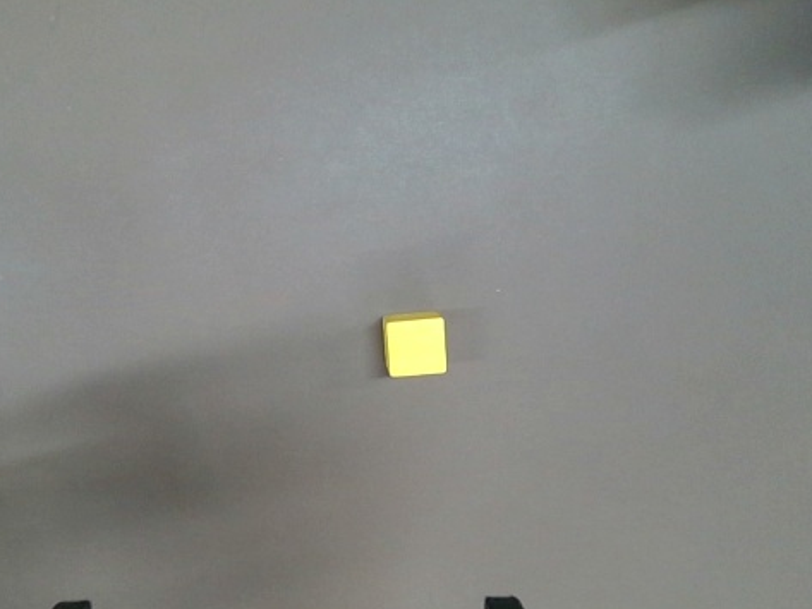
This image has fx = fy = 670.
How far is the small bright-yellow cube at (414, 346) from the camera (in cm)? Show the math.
Actual size: about 5.4 cm
Edges: (412, 313), (417, 374)
Size in pixels = sqrt((417 - 412)^2 + (374 - 313)^2) = 61 px
Depth = focal length * actual size / size in pixels = 670 * 5.4 / 61 = 59.3 cm
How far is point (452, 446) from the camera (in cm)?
64.6
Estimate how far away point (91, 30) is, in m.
0.569
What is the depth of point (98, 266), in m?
0.612
